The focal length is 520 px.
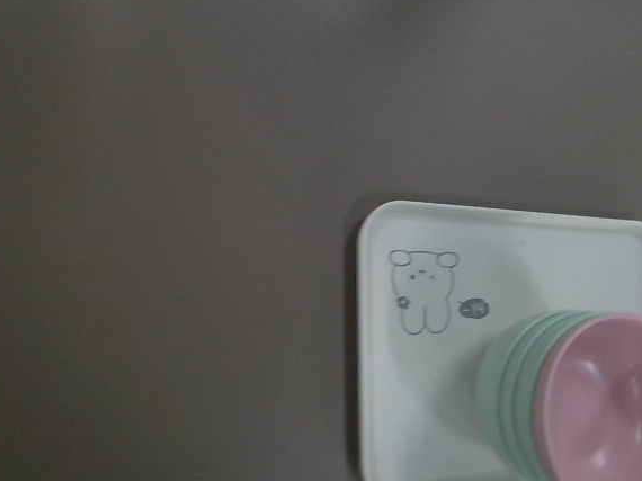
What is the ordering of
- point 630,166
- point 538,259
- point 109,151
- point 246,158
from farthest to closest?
point 630,166
point 538,259
point 246,158
point 109,151

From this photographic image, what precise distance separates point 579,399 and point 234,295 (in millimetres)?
262

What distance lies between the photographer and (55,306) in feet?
1.01

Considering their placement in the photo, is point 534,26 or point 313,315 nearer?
point 313,315

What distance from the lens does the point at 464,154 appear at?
0.41 metres

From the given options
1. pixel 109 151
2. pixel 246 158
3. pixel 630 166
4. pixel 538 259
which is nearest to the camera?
pixel 109 151

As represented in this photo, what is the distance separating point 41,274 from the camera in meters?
0.31

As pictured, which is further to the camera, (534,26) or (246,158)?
(534,26)

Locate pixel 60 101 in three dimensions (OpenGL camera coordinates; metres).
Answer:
(-0.156, 0.083, -0.314)

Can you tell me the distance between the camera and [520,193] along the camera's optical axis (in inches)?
16.88

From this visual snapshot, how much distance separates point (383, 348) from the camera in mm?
377

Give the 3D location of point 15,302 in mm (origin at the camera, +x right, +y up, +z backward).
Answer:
(-174, -35, -301)

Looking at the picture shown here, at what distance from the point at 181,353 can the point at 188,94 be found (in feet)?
0.55

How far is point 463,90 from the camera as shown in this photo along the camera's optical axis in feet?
1.36

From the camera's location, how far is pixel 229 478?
1.106 feet

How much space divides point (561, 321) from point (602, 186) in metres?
0.18

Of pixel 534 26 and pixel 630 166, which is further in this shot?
pixel 630 166

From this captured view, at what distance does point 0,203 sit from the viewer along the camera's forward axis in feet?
0.99

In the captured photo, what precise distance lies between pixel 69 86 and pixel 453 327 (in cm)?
31.0

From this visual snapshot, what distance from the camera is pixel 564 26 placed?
1.496 feet

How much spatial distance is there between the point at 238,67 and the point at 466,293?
237mm

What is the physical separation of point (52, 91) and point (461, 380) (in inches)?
13.45

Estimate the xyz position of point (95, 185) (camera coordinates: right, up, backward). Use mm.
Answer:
(-136, 33, -318)
